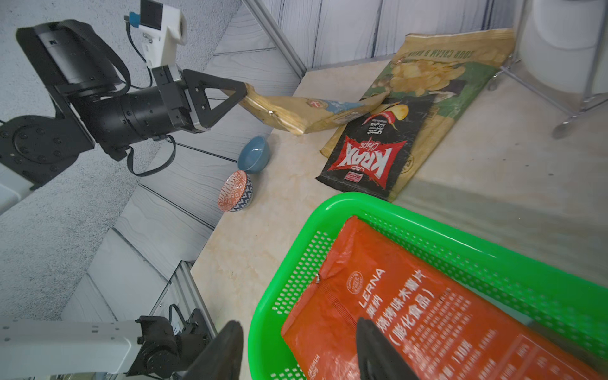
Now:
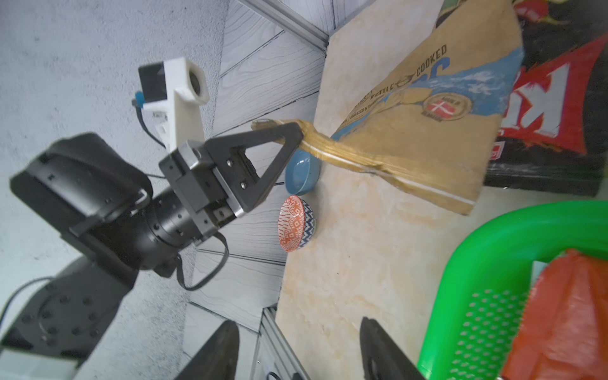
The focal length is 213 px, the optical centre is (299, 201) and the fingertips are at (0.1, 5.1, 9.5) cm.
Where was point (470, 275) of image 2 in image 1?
[318, 222]
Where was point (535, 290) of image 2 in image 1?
[340, 234]
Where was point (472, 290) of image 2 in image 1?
[317, 230]
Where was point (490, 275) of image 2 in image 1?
[325, 223]
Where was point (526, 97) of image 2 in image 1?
[376, 156]
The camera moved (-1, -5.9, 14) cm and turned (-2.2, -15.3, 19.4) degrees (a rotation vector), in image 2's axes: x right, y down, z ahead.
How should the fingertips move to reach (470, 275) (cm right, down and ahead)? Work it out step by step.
Same point in image 1: (318, 222)
Lens distortion: small
Corrected for the turn = (318, 222) rotated by (2.2, 15.3, -19.4) degrees = (382, 197)
Disparity in x = 382 - 470 = -88 px
Pixels from centre = 382 - 299 = 83 px
Depth = (focal length × move right - pixels from centre × move ahead) / disparity = (213 × (-1) - 83 × 14) / (-88) = (-213 - 1162) / (-88) = -1375 / (-88) = 15.6 cm
Right of the camera ≈ 12.5 cm
Down from the camera ≈ 5.0 cm
Offset = (right, down, depth) - fingertips = (12.5, 5.0, 15.6) - (0.1, 5.1, 9.5) = (12.4, -0.1, 6.1) cm
If I closed now, would that point be between the fingertips? no
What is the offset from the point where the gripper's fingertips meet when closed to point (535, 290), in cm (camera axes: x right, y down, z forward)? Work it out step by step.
Same point in image 1: (340, 234)
Lens distortion: small
Corrected for the turn = (340, 234) rotated by (2.2, 15.3, -19.4) degrees = (411, 202)
Disparity in x = 411 - 535 = -124 px
Pixels from centre = 411 - 299 = 112 px
Depth = (focal length × move right - pixels from centre × move ahead) / disparity = (213 × (-1) - 112 × 14) / (-124) = (-213 - 1568) / (-124) = -1781 / (-124) = 14.4 cm
Right of the camera ≈ 16.0 cm
Down from the camera ≈ 5.5 cm
Offset = (right, down, depth) - fingertips = (16.0, 5.5, 14.4) - (0.1, 5.1, 9.5) = (15.9, 0.4, 4.9) cm
If I closed now, would that point be between the fingertips? no
